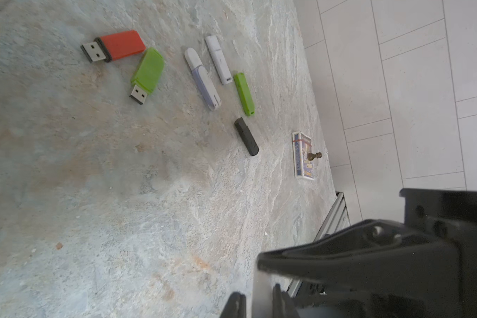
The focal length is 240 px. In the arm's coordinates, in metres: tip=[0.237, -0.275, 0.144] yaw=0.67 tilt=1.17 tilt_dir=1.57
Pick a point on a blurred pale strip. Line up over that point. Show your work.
Blurred pale strip: at (260, 313)
Going straight down, the gripper lands at: (108, 281)
Error right in the picture ≈ -0.012 m (as if seen from straight overhead; perspective puts the point's pixel right of the landing spot)
Error up in the picture ≈ -0.002 m
Picture right, in the arm's axes = (cos(yaw), sin(yaw)) = (cos(0.67), sin(0.67)) = (0.784, 0.621)
Picture up, in the arm's axes = (-sin(yaw), cos(yaw)) = (-0.621, 0.784)
Move = error right × picture right + error up × picture up = -0.012 × (0.784, 0.621) + (-0.002) × (-0.621, 0.784) = (-0.008, -0.009) m
Goal = tip + move = (0.237, -0.275) + (-0.008, -0.009) = (0.229, -0.284) m
Length of the move = √((-0.008)² + (-0.009)²) = 0.012 m
Lined up before the move (within 0.02 m)? 0.012 < 0.02, so yes
